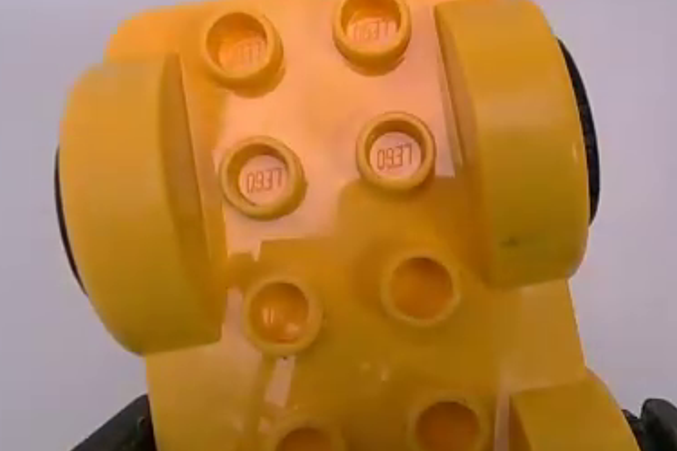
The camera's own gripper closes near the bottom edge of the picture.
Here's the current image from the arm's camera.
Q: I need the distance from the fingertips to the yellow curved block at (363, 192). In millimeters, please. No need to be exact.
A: 37
